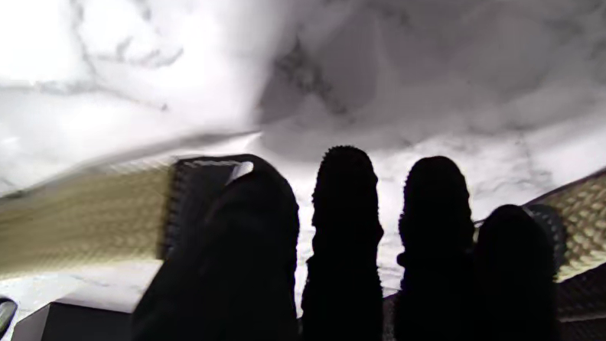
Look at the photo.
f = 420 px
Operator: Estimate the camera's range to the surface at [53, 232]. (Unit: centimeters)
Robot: 16.4
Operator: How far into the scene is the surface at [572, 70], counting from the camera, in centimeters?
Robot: 10.0
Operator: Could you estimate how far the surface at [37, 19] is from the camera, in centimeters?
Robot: 9.9
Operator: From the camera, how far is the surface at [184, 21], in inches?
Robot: 3.8
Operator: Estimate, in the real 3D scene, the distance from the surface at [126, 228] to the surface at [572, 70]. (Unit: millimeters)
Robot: 144
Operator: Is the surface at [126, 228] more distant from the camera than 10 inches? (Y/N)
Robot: N
